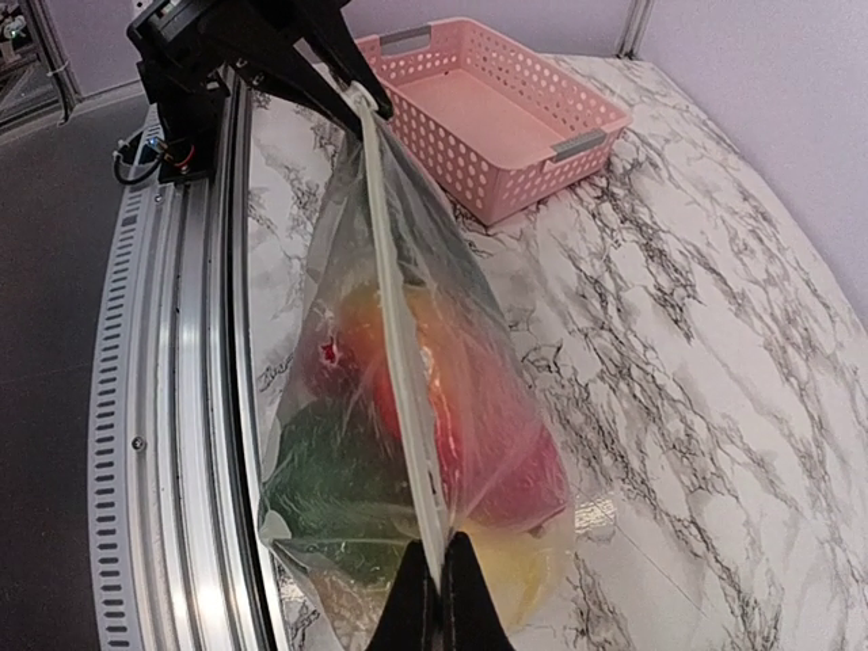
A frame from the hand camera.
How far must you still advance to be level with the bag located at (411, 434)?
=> 0.5 inches
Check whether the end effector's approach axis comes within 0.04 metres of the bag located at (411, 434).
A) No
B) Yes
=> B) Yes
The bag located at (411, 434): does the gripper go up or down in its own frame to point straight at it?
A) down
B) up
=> B) up
